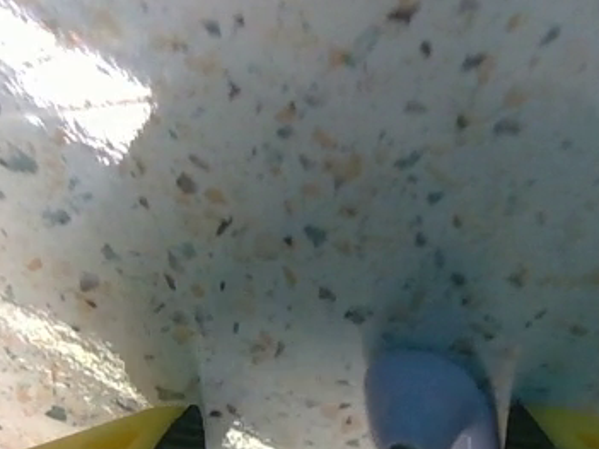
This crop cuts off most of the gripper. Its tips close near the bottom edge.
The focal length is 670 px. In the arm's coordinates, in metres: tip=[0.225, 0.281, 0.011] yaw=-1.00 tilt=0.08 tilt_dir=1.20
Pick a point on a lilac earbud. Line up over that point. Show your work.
Lilac earbud: pixel (430, 429)
Where the gripper would land: (353, 436)
Error right in the picture ≈ 0.009 m
Error up in the picture ≈ 0.011 m
Picture right, in the arm's axes = (cos(yaw), sin(yaw)) = (cos(-1.00), sin(-1.00)) = (0.540, -0.841)
Picture up, in the arm's axes = (-sin(yaw), cos(yaw)) = (0.841, 0.540)
Move = error right × picture right + error up × picture up = 0.009 × (0.540, -0.841) + 0.011 × (0.841, 0.540) = (0.014, -0.002) m
Goal = tip + move = (0.225, 0.281) + (0.014, -0.002) = (0.239, 0.279) m
Distance to move = √(0.014² + (-0.002)²) = 0.014 m
Lined up before moving (within 0.02 m)? 0.014 < 0.02, so yes
